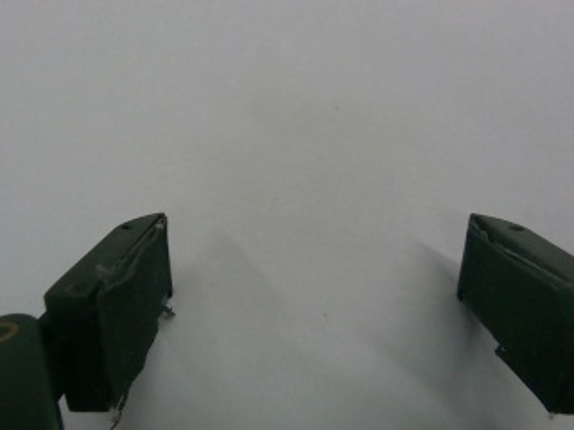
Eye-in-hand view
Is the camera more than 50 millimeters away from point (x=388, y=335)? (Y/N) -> Y.
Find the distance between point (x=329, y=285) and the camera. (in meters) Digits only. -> 0.108
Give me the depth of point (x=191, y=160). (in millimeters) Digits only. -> 126
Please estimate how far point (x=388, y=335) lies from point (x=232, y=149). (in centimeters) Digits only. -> 7.4
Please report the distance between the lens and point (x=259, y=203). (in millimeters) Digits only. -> 119
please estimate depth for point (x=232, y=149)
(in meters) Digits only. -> 0.128
